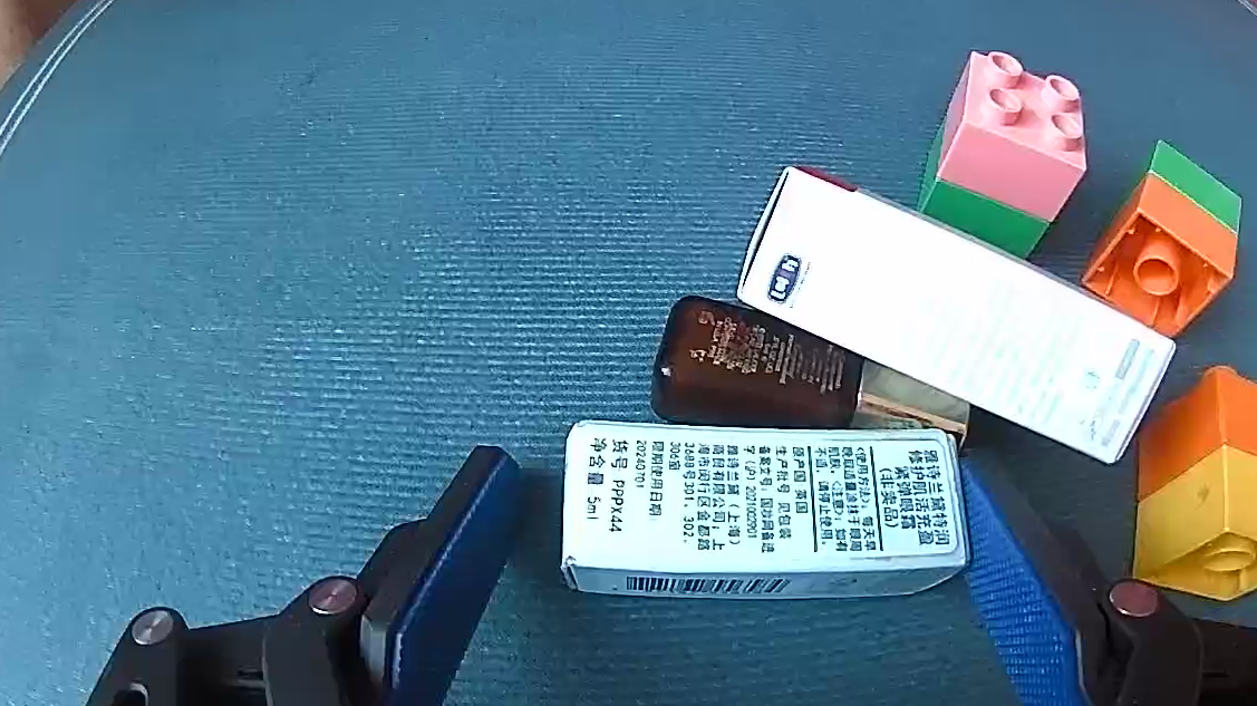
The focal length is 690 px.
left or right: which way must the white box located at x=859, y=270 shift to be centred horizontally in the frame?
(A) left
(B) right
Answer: (A)
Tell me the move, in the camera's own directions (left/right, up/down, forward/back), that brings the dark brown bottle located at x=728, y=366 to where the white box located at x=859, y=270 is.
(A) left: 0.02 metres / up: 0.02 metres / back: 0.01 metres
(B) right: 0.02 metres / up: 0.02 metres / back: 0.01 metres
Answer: (B)
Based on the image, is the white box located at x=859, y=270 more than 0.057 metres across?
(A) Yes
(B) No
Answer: (B)
